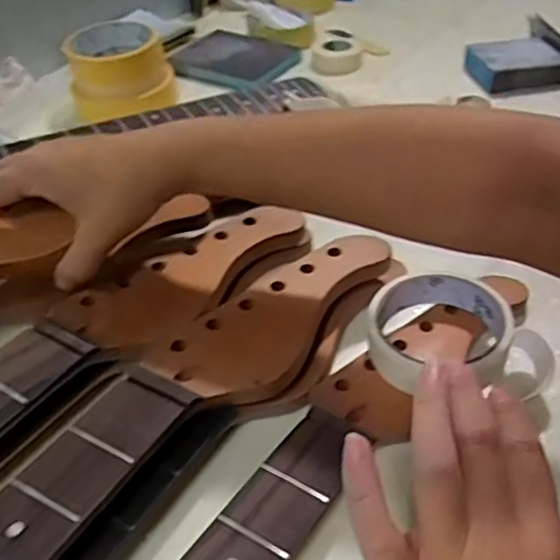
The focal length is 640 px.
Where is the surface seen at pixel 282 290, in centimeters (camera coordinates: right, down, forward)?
(0.4, 0.7, 41.3)

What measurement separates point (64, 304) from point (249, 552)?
0.199m

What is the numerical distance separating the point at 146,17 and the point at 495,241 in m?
0.648

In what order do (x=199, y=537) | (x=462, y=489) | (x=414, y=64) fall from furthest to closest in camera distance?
1. (x=414, y=64)
2. (x=199, y=537)
3. (x=462, y=489)

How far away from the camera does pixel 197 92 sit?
0.719m

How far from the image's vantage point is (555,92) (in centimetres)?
65.2

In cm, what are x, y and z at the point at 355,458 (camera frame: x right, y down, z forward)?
(2.7, 6.3, 22.0)

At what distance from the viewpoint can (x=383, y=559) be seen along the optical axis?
0.215 m

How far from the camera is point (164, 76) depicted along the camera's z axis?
0.693 m

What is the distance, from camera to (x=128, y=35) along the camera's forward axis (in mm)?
703

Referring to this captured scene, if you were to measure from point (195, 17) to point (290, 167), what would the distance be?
2.007 feet

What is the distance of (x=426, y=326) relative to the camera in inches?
16.33

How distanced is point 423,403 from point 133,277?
249 mm

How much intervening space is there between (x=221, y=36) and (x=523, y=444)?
0.666 meters

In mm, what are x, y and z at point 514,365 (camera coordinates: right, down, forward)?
(156, 56, 406)

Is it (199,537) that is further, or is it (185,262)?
(185,262)

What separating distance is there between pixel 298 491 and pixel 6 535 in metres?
0.129

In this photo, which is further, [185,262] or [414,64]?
[414,64]

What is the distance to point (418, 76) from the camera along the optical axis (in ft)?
2.234

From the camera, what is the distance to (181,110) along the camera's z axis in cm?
62.0

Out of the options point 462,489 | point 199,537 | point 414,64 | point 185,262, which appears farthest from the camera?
point 414,64

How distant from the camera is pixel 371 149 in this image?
32.4cm
